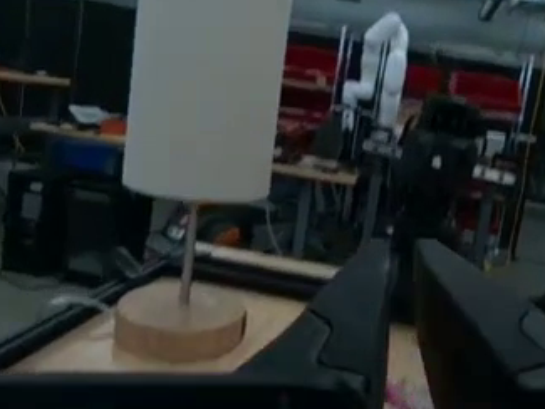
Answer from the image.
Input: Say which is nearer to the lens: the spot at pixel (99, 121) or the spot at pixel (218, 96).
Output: Checking the spot at pixel (99, 121) against the spot at pixel (218, 96), the one with less depth is the spot at pixel (218, 96).
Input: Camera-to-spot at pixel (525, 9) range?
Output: The distance between the lens and the spot at pixel (525, 9) is 4.49 m.
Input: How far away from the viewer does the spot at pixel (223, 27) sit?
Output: The camera is separated from the spot at pixel (223, 27) by 0.53 m.
